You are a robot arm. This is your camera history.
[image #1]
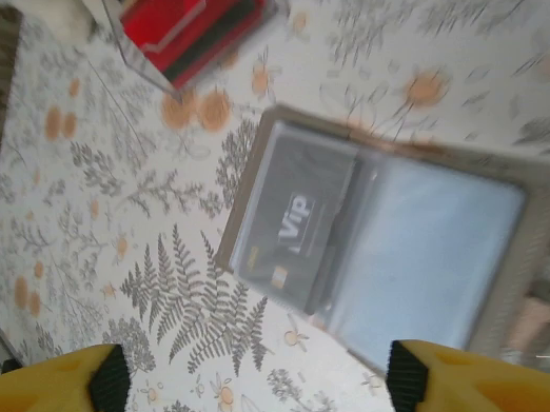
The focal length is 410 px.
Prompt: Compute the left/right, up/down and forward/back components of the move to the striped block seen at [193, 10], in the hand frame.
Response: 1.4 in to the left, 2.9 in up, 8.0 in forward

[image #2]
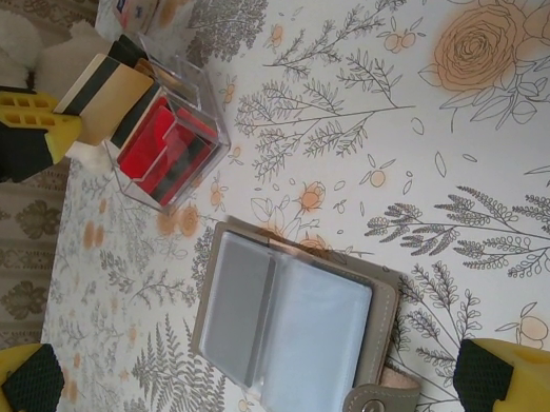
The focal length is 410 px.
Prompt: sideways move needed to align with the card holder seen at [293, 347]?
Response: 0.9 in to the right

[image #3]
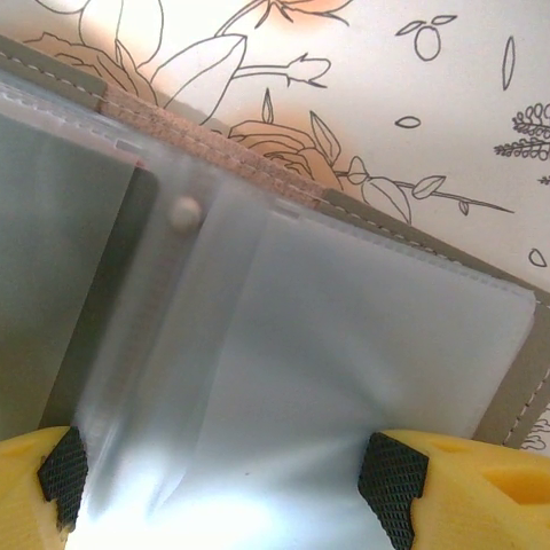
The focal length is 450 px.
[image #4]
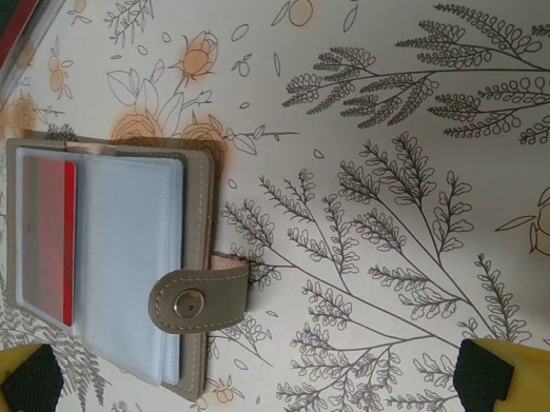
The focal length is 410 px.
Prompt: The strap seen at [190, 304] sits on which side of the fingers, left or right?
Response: left

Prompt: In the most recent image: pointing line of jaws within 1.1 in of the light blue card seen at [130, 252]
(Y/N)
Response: N

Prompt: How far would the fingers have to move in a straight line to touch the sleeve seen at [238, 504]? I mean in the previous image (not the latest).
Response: 0.5 in

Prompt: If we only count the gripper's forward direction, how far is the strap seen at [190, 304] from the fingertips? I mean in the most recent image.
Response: 1.6 in

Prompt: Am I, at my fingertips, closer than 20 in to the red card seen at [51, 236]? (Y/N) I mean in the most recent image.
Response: Y

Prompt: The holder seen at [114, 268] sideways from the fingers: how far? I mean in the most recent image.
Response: 2.5 in to the left

